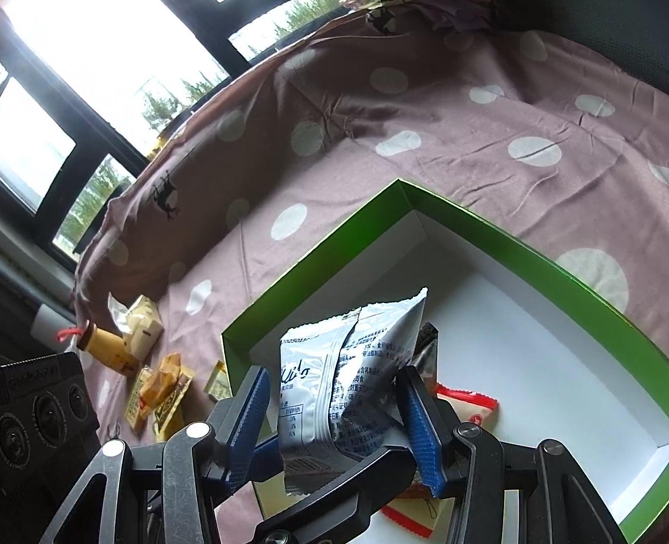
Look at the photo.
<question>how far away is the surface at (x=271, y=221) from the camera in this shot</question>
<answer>around 47.1 centimeters</answer>
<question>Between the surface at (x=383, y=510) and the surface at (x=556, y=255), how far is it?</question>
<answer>around 22.4 centimeters</answer>
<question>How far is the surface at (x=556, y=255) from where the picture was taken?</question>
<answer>around 19.3 centimeters</answer>
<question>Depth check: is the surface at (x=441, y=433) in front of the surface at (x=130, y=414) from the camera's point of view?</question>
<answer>yep</answer>
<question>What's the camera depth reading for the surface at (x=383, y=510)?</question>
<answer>around 14.2 centimeters</answer>
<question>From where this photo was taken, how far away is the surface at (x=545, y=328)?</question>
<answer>around 16.5 centimeters</answer>
